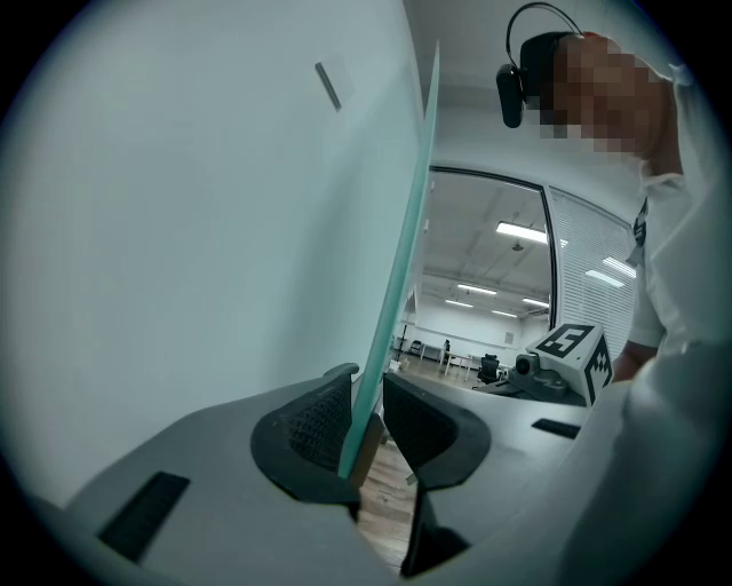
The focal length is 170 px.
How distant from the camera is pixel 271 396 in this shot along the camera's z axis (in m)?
0.07

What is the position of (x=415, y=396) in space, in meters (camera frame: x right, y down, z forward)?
(0.026, 0.054, 0.079)

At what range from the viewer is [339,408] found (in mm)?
94

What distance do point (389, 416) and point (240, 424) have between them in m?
0.09

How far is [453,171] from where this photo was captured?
3.567ft

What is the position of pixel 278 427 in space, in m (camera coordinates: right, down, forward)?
(-0.034, 0.053, 0.053)

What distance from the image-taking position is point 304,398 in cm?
7.4

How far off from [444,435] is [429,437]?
0.042ft

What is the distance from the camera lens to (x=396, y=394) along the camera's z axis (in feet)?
0.31

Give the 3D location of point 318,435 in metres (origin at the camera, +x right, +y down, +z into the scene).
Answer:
(-0.025, 0.078, 0.076)

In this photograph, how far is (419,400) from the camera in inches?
3.01

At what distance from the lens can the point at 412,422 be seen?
79mm

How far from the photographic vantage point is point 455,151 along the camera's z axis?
41.91 inches

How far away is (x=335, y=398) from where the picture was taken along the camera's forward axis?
0.09 meters
